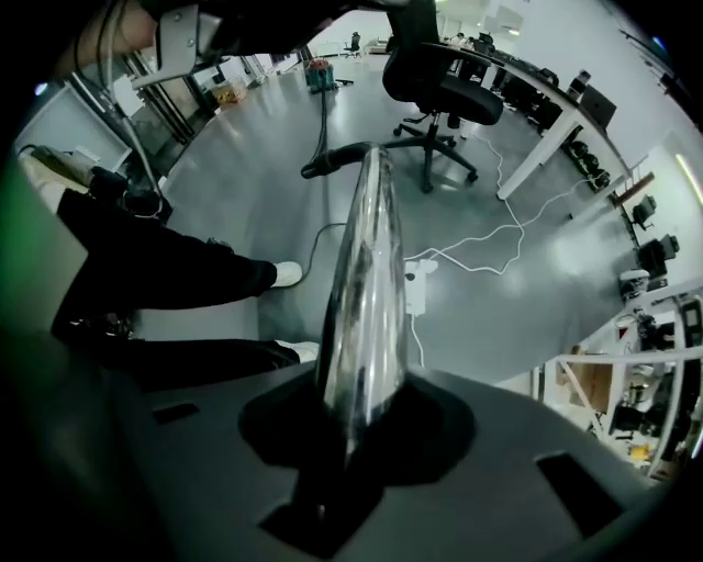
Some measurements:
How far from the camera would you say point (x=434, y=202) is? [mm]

around 843 mm

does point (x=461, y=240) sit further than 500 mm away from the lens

yes

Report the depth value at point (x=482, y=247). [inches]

around 29.4 in

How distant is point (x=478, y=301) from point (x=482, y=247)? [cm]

around 29.9 cm

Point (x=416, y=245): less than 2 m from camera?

yes

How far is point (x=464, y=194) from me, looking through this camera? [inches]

around 33.9 in

